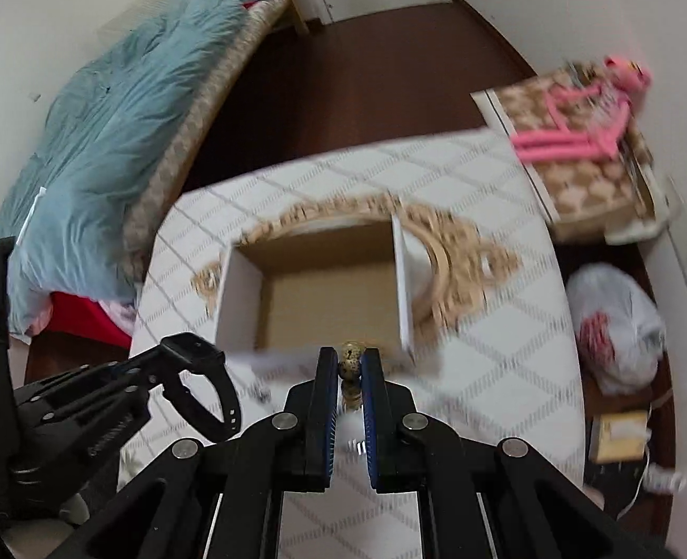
I need to know if pixel (86,335) is closer than 50 cm to the camera. nope
I need to know if pixel (241,47) is closer than 39 cm to the camera. nope
I need to know if pixel (620,280) is closer than 29 cm to the camera. nope
I need to know if pixel (578,101) is closer than 100 cm to the camera. yep
I need to know if pixel (404,92) is closer than 270 cm to the camera. yep
